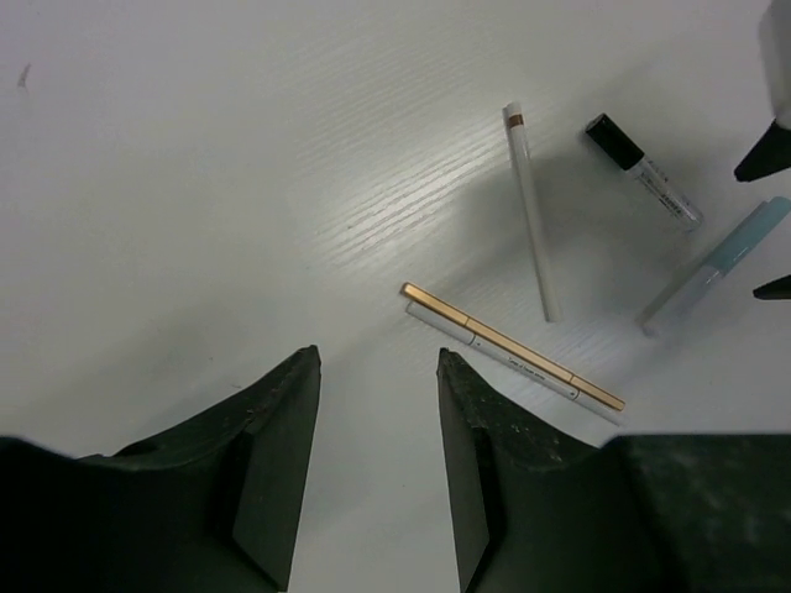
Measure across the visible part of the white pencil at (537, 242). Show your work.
Actual size: about 12.6 cm
Edge pixels: (510, 104), (553, 321)
Size in pixels = sqrt((553 - 510)^2 + (321 - 104)^2) = 221 px
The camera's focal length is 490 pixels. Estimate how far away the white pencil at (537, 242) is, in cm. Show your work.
Depth = focal length * actual size / size in pixels = 490 * 12.6 / 221 = 27.9 cm
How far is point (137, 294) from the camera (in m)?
0.241
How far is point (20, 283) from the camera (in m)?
0.231
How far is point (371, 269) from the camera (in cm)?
26.3
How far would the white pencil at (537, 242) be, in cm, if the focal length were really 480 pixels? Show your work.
Depth = focal length * actual size / size in pixels = 480 * 12.6 / 221 = 27.4 cm
